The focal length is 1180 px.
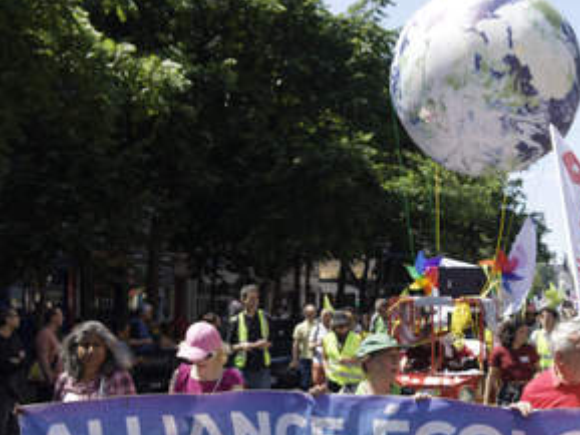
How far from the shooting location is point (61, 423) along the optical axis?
20.1ft

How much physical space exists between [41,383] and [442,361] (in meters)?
5.91

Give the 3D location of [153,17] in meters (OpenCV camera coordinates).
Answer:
(-3.05, -4.53, 27.54)

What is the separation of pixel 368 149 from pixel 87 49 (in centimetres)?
1084

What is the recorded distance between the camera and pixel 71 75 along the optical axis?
59.5ft

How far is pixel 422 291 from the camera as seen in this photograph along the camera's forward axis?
2790cm

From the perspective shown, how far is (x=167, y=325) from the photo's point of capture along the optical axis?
24.5 meters

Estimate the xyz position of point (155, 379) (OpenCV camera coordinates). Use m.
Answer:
(-2.64, 3.22, 23.51)

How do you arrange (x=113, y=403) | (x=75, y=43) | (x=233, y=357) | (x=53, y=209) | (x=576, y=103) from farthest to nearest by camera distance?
1. (x=53, y=209)
2. (x=75, y=43)
3. (x=233, y=357)
4. (x=576, y=103)
5. (x=113, y=403)

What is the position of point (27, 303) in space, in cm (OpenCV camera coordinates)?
(-780, 261, 3604)

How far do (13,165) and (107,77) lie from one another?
7055 millimetres

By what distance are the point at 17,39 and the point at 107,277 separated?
42.2 ft

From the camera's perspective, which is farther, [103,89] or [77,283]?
[77,283]

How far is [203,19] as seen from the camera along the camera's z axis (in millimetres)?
27701

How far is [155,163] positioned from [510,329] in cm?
1802

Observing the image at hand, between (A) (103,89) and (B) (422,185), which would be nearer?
(A) (103,89)

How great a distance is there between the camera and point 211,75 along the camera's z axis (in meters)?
26.5

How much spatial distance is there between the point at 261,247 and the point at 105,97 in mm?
11366

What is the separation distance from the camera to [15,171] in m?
25.3

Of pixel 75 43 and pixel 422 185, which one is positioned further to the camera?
pixel 422 185

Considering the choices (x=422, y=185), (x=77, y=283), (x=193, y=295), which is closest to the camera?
(x=422, y=185)

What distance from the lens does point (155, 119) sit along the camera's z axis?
26.0m

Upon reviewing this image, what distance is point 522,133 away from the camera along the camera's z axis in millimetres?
10216
